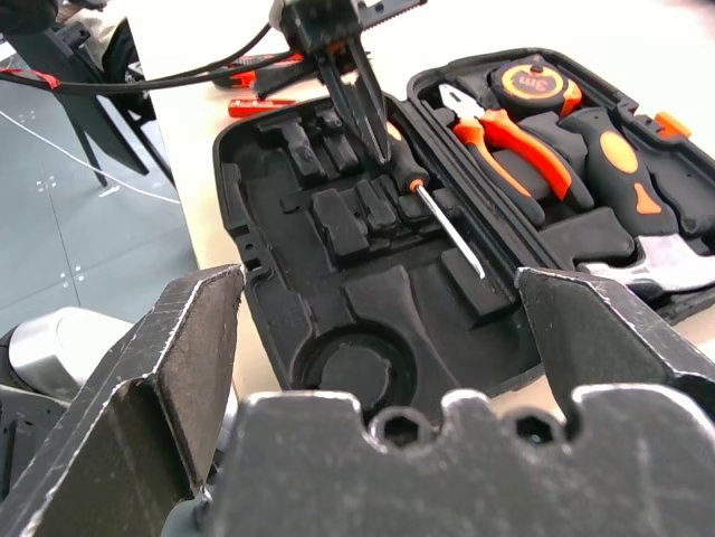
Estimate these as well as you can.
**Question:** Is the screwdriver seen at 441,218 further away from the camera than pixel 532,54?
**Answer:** No

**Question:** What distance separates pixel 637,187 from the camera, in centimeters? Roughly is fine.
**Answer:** ~26 cm

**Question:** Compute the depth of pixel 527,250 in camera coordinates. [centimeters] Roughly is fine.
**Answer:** ~24 cm

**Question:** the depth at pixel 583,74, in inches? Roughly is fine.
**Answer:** ~13 in

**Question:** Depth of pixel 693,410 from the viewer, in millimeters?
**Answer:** ~48 mm

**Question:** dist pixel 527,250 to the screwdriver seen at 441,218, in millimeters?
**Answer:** ~51 mm

